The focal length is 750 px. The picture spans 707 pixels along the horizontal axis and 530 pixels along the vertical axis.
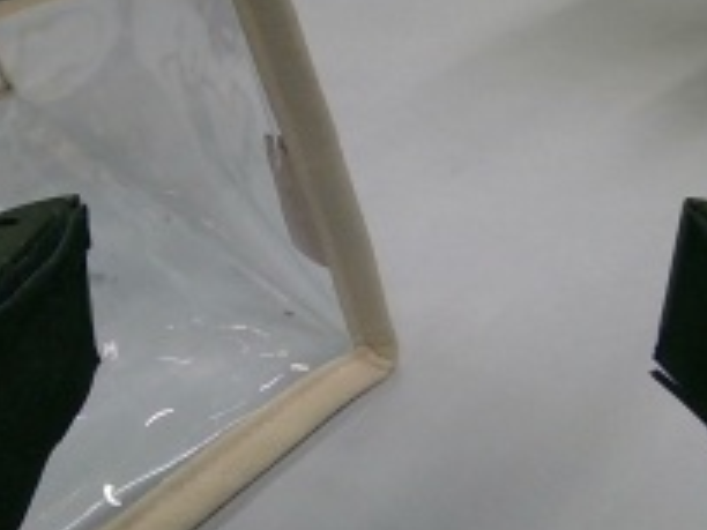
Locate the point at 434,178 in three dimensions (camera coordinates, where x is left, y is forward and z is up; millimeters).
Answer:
(-27, 255, 29)

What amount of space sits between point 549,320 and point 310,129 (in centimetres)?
8.7

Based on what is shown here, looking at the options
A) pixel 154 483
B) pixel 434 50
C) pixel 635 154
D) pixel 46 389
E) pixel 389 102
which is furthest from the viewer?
pixel 434 50

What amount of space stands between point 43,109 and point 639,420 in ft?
0.876

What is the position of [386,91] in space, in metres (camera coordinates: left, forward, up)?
(-0.013, 0.307, 0.071)

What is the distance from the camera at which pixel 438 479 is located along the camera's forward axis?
0.537ft

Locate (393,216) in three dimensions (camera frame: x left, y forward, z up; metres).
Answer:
(-0.012, 0.239, 0.016)

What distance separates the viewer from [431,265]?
220mm

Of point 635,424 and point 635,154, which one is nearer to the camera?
point 635,424

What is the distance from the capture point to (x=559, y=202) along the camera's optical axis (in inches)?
9.43

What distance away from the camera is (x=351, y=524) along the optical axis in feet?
0.514

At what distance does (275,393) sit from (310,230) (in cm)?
4.3

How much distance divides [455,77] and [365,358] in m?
0.164

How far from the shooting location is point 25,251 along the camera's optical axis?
85 mm

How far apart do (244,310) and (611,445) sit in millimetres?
100

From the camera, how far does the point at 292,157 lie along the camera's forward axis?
0.514 ft

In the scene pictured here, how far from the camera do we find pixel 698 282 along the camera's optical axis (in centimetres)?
9.4

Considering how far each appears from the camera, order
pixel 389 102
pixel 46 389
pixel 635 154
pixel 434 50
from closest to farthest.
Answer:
pixel 46 389 < pixel 635 154 < pixel 389 102 < pixel 434 50

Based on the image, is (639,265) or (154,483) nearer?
(154,483)

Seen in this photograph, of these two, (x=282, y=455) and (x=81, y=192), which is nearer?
(x=282, y=455)

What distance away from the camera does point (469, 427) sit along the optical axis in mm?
174

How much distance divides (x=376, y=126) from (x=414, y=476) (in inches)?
6.08

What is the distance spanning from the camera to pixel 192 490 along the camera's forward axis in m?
0.161
